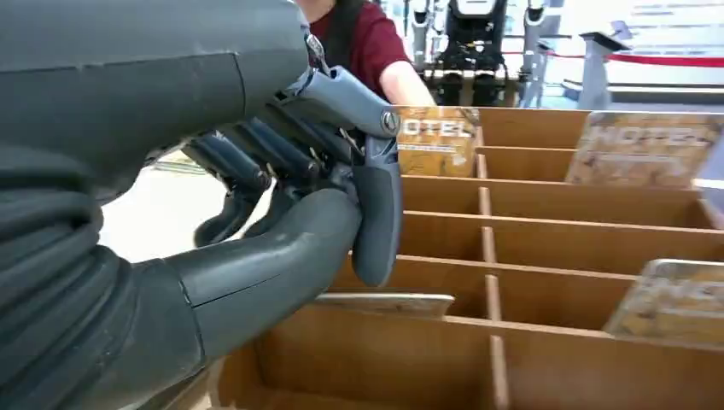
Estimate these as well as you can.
The depth of point (186, 231) is 351 millimetres.
The camera's distance to point (120, 244) is greater than its distance to point (198, 387) by 137 millimetres.
The segment joining point (120, 244) and point (186, 231) has a length of 56 millimetres.
